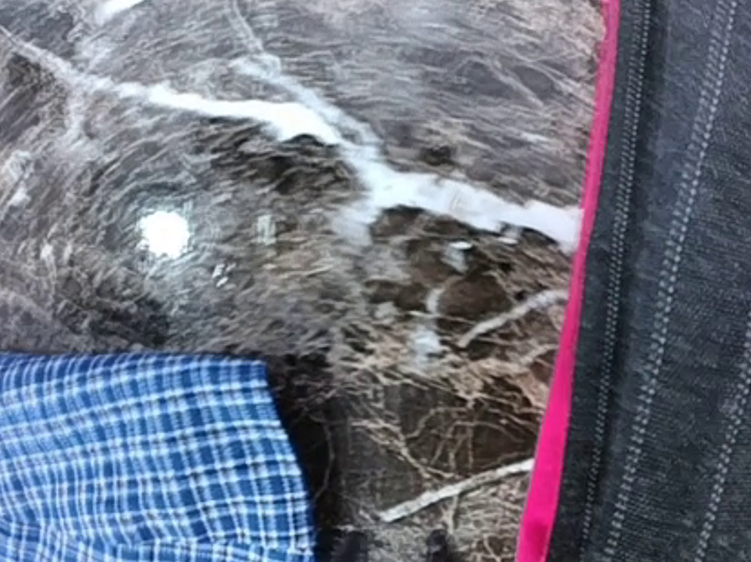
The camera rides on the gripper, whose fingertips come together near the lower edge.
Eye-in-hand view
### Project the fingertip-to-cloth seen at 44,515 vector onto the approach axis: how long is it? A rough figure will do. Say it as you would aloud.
thirty-one millimetres

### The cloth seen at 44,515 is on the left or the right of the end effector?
left

